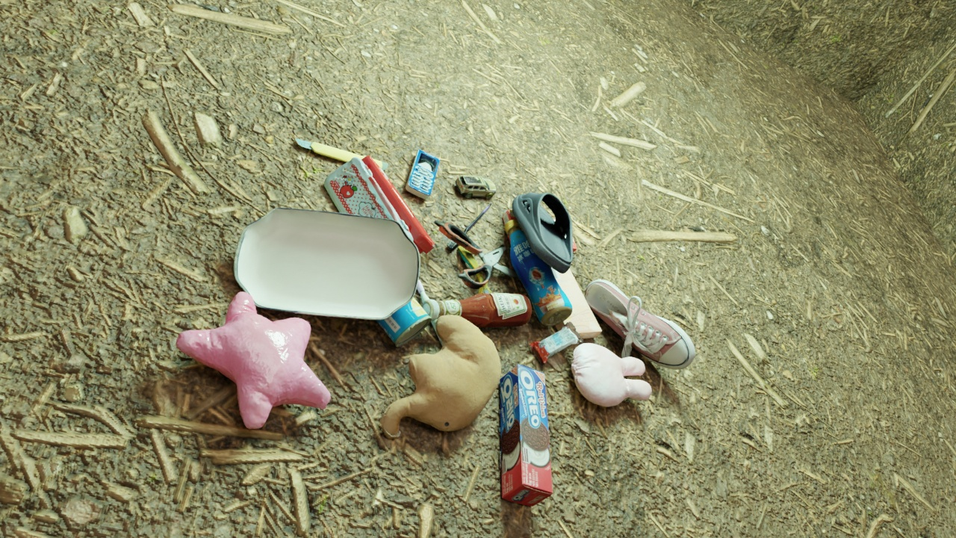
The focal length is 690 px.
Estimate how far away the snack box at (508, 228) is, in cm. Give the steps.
Edges: (502, 216), (575, 251)
True span ≈ 16.3 cm
Span in pixels = sqrt((575 - 502)^2 + (251 - 216)^2) = 81 px
Distance = focal length * true span / span in pixels = 690 * 16.3 / 81 = 138.9 cm
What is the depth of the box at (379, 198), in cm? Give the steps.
Edges: (353, 158), (427, 252)
True span ≈ 20.8 cm
Span in pixels = sqrt((427 - 353)^2 + (252 - 158)^2) = 120 px
Distance = focal length * true span / span in pixels = 690 * 20.8 / 120 = 119.6 cm
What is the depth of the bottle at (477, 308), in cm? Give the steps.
Edges: (423, 308), (532, 308)
True span ≈ 18.0 cm
Span in pixels = 532 - 423 = 109 px
Distance = focal length * true span / span in pixels = 690 * 18.0 / 109 = 113.9 cm
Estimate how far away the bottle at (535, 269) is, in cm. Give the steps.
Edges: (502, 218), (562, 322)
True span ≈ 22.2 cm
Span in pixels = sqrt((562 - 502)^2 + (322 - 218)^2) = 120 px
Distance = focal length * true span / span in pixels = 690 * 22.2 / 120 = 127.7 cm
